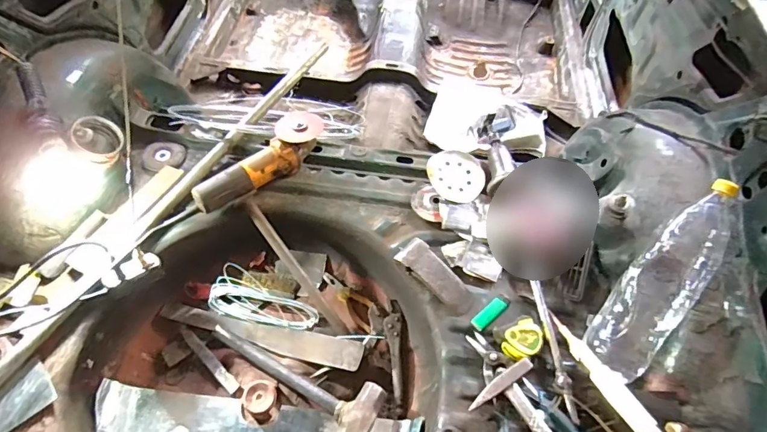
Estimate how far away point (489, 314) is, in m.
0.81
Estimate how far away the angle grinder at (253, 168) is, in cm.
92.2
